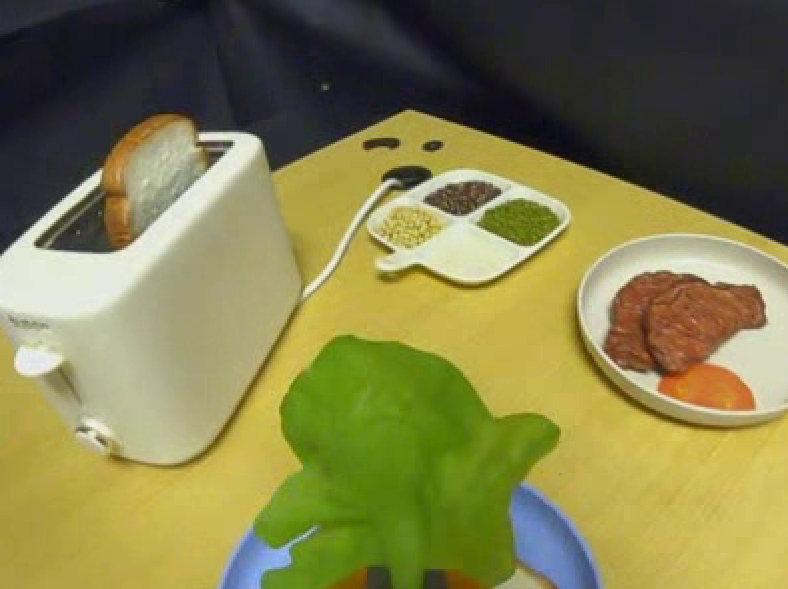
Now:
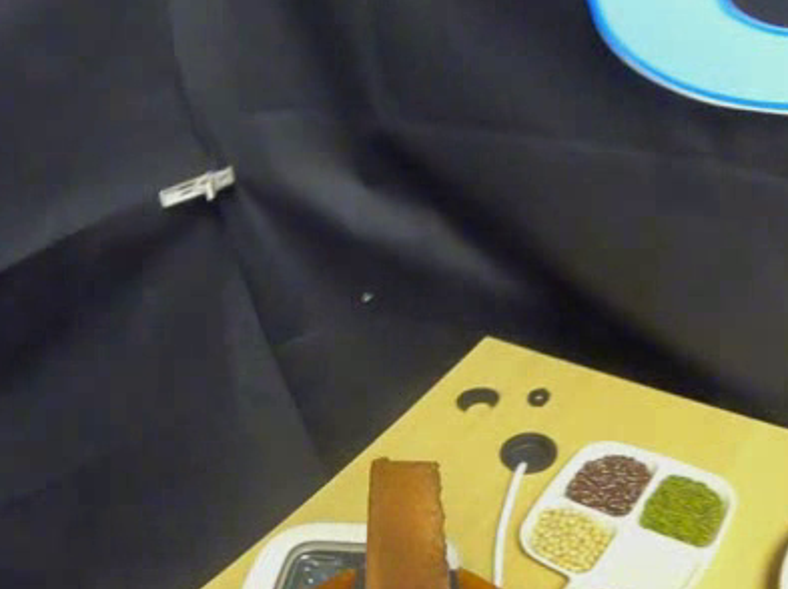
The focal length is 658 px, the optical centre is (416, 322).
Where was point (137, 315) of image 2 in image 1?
[123, 91]
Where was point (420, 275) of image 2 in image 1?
[366, 64]
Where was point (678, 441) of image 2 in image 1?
[538, 180]
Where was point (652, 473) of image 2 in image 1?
[501, 193]
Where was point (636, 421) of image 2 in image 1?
[506, 164]
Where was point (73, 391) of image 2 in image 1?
[58, 149]
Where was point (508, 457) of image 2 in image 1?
[387, 178]
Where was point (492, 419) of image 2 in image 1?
[388, 156]
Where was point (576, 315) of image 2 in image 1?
[486, 95]
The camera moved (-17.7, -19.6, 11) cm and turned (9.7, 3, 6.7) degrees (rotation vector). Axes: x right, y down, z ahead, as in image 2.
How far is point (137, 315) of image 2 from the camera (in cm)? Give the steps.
Match in image 1: (123, 91)
Lens distortion: too large to triangulate
Estimated depth ~ 84.3 cm
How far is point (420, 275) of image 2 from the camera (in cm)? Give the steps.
Match in image 1: (366, 64)
Lens distortion: too large to triangulate
Estimated depth ~ 87.2 cm
